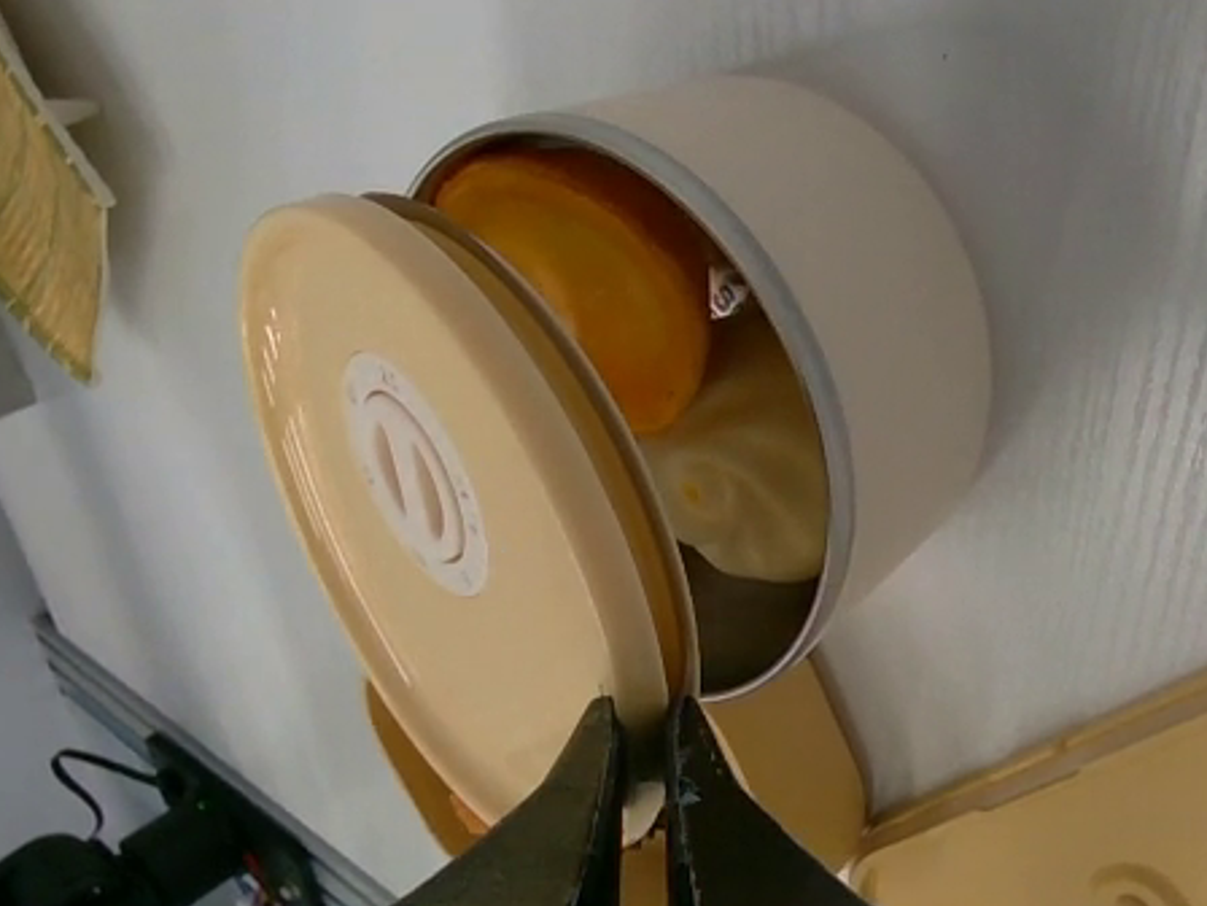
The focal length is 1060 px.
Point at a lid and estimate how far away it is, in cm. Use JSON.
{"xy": [467, 492], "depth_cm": 15.1}
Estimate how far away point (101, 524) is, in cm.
64.5
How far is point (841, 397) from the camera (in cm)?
16.3
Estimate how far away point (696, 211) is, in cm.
15.7
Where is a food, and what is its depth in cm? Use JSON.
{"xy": [594, 235], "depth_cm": 18.4}
